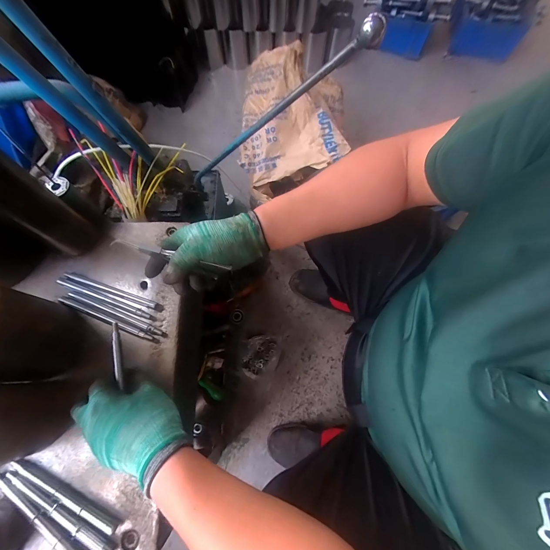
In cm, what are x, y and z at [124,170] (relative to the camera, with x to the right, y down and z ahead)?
(-31.0, -21.5, 53.2)

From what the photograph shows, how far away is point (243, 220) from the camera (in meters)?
0.328

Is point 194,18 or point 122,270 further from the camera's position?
point 194,18

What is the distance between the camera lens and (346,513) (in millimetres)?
344

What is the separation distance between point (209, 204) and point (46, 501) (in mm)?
616

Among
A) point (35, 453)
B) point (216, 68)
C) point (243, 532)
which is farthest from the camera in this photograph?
point (216, 68)

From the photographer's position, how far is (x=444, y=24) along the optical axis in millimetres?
1190

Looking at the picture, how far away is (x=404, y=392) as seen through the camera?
30.4 centimetres

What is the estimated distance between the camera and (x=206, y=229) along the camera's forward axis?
31.6 centimetres

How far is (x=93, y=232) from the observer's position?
1.434 feet

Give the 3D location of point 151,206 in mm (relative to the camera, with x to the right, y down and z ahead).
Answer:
(-268, -149, 562)

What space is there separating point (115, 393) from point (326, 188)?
0.368 meters

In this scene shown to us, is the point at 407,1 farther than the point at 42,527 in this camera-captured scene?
Yes

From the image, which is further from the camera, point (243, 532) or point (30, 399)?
point (30, 399)

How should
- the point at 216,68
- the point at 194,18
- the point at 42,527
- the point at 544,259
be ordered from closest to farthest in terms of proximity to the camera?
the point at 544,259
the point at 42,527
the point at 194,18
the point at 216,68

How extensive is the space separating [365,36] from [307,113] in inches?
21.87

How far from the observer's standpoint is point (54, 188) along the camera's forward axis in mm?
401

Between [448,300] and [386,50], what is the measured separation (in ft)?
4.910

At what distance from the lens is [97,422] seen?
0.286m

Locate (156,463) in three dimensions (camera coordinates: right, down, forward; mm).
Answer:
(-121, 193, 265)

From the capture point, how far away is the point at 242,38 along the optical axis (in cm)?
118.9

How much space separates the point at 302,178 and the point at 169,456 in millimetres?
790

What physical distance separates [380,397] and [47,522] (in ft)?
1.415
